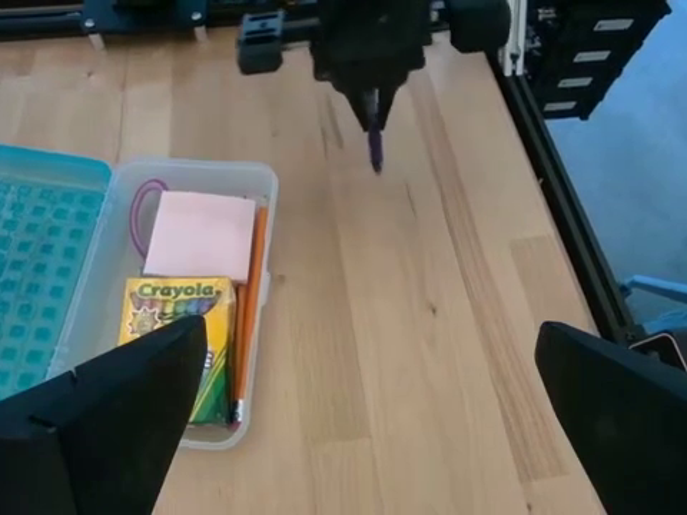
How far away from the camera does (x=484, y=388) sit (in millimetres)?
332

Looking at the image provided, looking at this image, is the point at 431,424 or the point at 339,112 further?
the point at 339,112

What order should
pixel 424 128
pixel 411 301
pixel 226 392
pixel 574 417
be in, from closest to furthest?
pixel 574 417 < pixel 226 392 < pixel 411 301 < pixel 424 128

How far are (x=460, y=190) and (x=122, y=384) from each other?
14.83 inches

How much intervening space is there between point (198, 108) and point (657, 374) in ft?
1.46

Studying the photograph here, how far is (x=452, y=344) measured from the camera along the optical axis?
0.35 metres

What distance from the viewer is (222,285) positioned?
313 mm

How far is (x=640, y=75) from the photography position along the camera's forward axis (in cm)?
167.7

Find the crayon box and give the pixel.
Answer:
(178, 311)

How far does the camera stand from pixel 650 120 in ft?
5.16

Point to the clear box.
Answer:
(265, 186)

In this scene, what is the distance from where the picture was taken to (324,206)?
397 millimetres

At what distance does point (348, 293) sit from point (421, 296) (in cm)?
5.7

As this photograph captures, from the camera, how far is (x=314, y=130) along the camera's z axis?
17.20 inches

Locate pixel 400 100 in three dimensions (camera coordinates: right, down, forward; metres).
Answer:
(0.055, -0.155, 0.460)

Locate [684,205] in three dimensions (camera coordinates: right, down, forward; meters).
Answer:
(1.027, -0.157, 1.415)

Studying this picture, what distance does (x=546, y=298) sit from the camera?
0.37 m

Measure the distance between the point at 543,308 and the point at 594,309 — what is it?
0.04 meters
